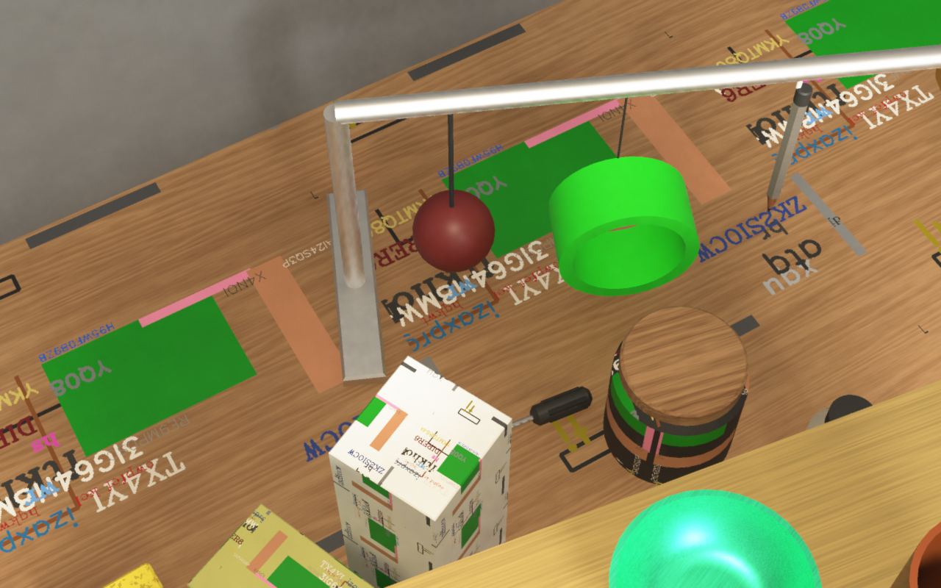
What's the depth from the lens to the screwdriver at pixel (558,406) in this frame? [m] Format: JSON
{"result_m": 0.999}
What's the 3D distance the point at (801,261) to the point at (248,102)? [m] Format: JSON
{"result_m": 0.425}
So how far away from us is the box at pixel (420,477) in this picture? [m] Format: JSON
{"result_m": 0.782}
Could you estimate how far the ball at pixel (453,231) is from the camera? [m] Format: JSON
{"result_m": 0.990}
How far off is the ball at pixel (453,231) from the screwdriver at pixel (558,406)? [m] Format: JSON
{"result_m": 0.138}
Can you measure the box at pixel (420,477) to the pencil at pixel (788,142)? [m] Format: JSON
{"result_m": 0.358}
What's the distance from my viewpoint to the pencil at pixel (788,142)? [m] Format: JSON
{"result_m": 0.970}
